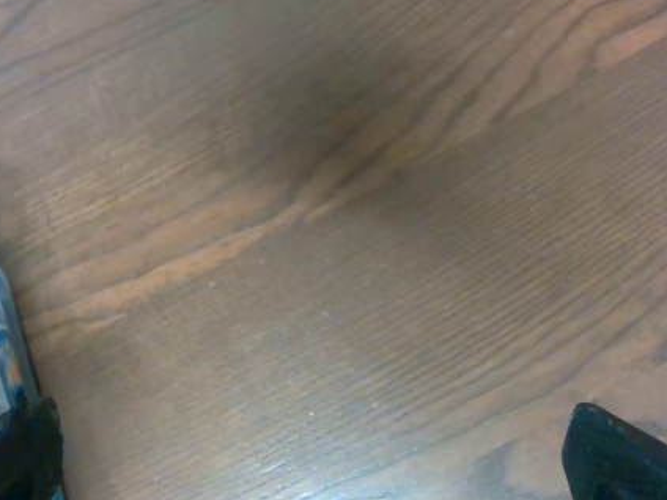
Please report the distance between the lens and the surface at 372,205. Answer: 345 millimeters.
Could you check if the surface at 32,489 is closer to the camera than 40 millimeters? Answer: no
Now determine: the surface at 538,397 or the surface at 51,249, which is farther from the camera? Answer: The surface at 51,249 is deeper.
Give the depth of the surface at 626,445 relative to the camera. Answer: The surface at 626,445 sits about 79 millimeters away.
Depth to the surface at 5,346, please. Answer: About 319 millimeters.
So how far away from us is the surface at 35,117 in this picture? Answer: Roughly 386 millimeters from the viewpoint.
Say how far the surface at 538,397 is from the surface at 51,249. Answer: Roughly 344 millimeters.
